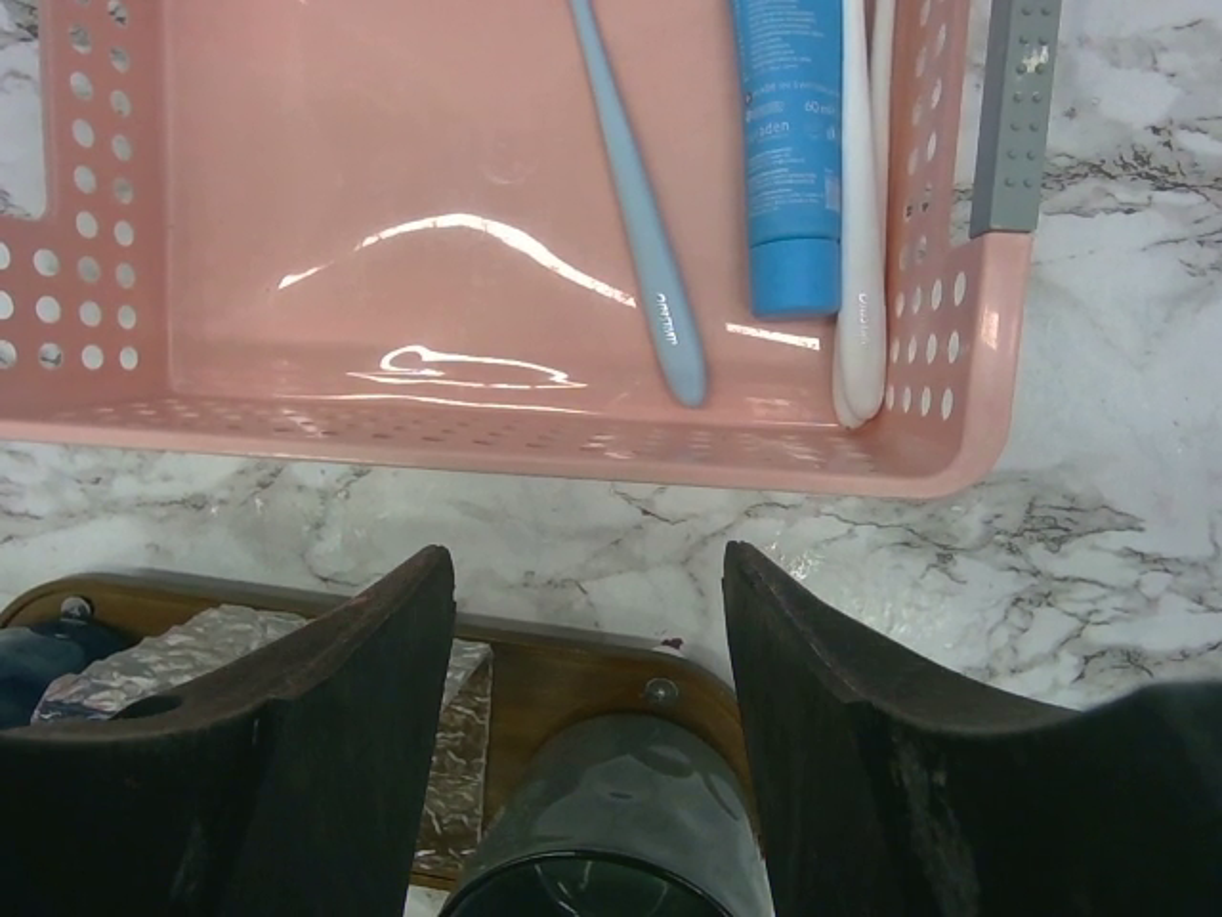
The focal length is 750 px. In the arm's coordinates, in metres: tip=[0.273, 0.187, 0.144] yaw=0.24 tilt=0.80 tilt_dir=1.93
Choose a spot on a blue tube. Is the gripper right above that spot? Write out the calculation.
Blue tube: pixel (791, 39)
Spot straight below the gripper: (646, 490)
Error right in the image ≈ 0.051 m
Error up in the image ≈ 0.144 m
Image right, in the arm's axes = (cos(yaw), sin(yaw)) = (cos(0.24), sin(0.24)) = (0.971, 0.238)
Image up, in the arm's axes = (-sin(yaw), cos(yaw)) = (-0.238, 0.971)
Move = error right × image right + error up × image up = 0.051 × (0.971, 0.238) + 0.144 × (-0.238, 0.971) = (0.015, 0.152) m
Target = tip + move = (0.273, 0.187) + (0.015, 0.152) = (0.288, 0.339) m
Distance to move = √(0.015² + 0.152²) = 0.153 m
Lined up (within 0.02 m)? 0.153 ≥ 0.02, so no
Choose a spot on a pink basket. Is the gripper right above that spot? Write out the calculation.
Pink basket: pixel (329, 237)
Spot straight below the gripper: (646, 490)
Error right in the image ≈ -0.115 m
Error up in the image ≈ 0.096 m
Image right, in the arm's axes = (cos(yaw), sin(yaw)) = (cos(0.24), sin(0.24)) = (0.971, 0.238)
Image up, in the arm's axes = (-sin(yaw), cos(yaw)) = (-0.238, 0.971)
Move = error right × image right + error up × image up = -0.115 × (0.971, 0.238) + 0.096 × (-0.238, 0.971) = (-0.135, 0.066) m
Target = tip + move = (0.273, 0.187) + (-0.135, 0.066) = (0.138, 0.253) m
Distance to move = √((-0.135)² + 0.066²) = 0.150 m
Lined up (within 0.02 m)? 0.150 ≥ 0.02, so no
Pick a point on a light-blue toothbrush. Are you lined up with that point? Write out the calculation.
Light-blue toothbrush: pixel (663, 297)
Spot straight below the gripper: (646, 490)
Error right in the image ≈ 0.008 m
Error up in the image ≈ 0.068 m
Image right, in the arm's axes = (cos(yaw), sin(yaw)) = (cos(0.24), sin(0.24)) = (0.971, 0.238)
Image up, in the arm's axes = (-sin(yaw), cos(yaw)) = (-0.238, 0.971)
Move = error right × image right + error up × image up = 0.008 × (0.971, 0.238) + 0.068 × (-0.238, 0.971) = (-0.008, 0.068) m
Target = tip + move = (0.273, 0.187) + (-0.008, 0.068) = (0.265, 0.255) m
Distance to move = √((-0.008)² + 0.068²) = 0.068 m
Lined up (within 0.02 m)? 0.068 ≥ 0.02, so no
